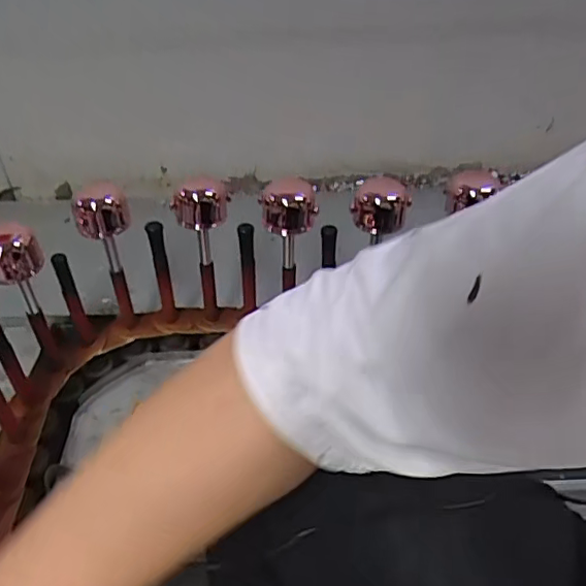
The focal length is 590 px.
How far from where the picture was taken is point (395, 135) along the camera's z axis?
0.944m

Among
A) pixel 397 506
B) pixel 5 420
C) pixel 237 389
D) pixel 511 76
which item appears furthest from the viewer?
pixel 511 76

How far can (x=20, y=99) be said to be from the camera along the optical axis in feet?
3.028

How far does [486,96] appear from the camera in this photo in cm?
85.6

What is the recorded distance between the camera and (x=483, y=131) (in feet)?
3.135

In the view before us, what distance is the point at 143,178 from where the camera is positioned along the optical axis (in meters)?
0.982

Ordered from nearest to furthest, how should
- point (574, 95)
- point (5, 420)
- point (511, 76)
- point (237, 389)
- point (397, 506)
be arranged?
point (237, 389), point (397, 506), point (5, 420), point (511, 76), point (574, 95)

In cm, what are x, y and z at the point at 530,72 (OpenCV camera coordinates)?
(35.1, -32.5, 86.9)

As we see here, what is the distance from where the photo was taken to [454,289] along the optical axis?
0.210m

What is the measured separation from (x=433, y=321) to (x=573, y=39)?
808mm

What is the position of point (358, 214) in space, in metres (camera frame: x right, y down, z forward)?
(0.074, -0.089, 0.665)

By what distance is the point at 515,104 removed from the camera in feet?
3.004

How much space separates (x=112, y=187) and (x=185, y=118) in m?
0.173

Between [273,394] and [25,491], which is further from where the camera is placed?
[25,491]

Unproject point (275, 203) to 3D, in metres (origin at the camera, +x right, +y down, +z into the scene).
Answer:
(-0.018, -0.097, 0.639)

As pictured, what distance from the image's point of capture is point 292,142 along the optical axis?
1.002m

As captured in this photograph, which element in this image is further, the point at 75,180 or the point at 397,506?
the point at 75,180

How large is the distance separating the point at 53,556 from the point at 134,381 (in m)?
0.480

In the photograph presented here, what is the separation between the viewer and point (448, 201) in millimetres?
664

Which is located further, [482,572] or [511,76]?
[511,76]

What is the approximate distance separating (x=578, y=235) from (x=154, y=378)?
0.611m

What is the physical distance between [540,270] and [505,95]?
786mm

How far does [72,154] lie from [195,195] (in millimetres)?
448
